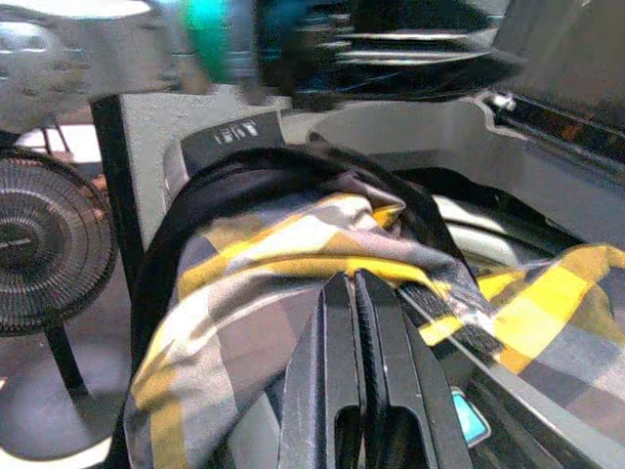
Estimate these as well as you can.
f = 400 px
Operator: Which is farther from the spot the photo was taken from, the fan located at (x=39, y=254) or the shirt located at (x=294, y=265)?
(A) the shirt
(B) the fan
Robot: (B)
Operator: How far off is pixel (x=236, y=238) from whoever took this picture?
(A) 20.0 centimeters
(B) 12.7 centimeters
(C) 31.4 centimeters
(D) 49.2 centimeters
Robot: (A)
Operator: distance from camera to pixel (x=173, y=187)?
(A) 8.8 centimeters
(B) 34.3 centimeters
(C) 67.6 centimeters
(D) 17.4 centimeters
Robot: (B)
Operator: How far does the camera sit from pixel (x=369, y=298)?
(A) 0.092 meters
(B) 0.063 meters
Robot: (A)
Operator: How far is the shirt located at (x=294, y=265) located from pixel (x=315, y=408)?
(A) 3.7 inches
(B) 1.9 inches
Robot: (A)
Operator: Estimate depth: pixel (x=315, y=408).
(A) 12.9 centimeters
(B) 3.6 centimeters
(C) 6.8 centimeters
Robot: (C)
